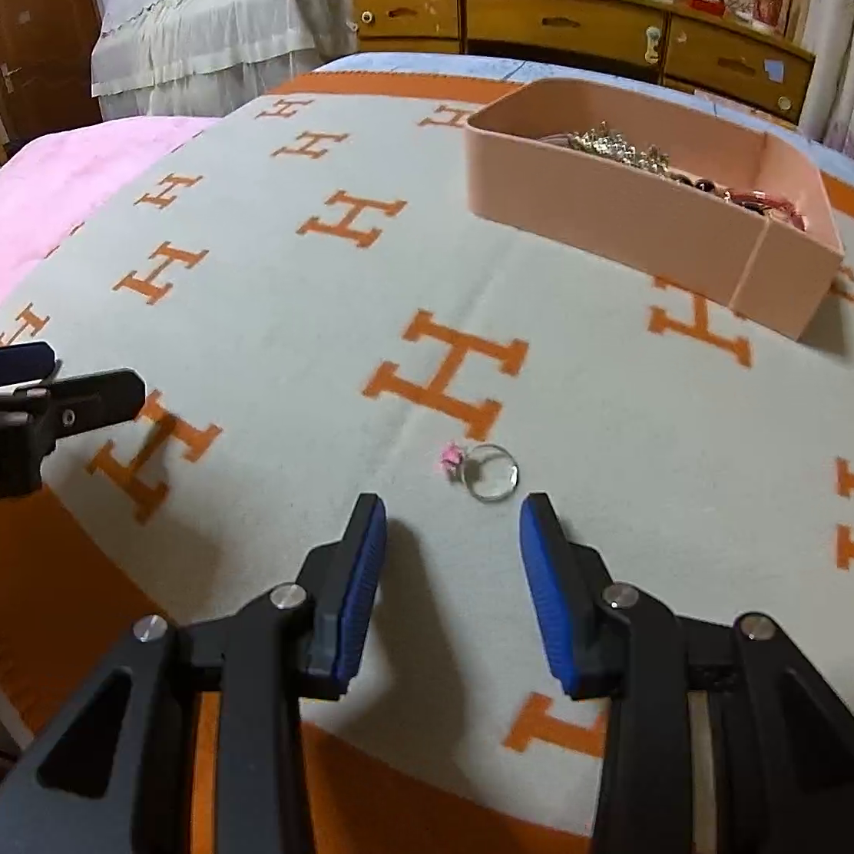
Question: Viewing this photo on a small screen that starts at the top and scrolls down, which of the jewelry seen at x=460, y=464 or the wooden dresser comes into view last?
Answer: The jewelry

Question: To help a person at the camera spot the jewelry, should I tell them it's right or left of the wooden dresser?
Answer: Left

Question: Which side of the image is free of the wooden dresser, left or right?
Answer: Left

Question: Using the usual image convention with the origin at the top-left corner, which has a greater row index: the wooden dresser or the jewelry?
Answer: The jewelry

